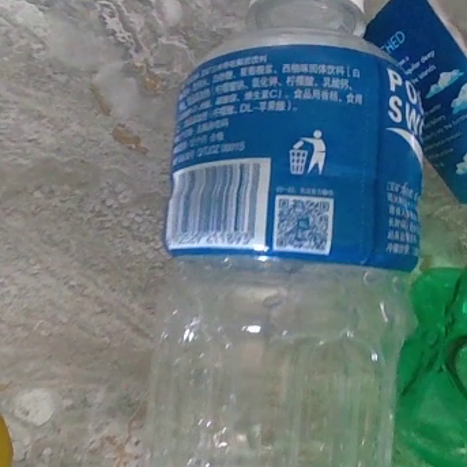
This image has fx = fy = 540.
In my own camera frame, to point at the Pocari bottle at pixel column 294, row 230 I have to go up.
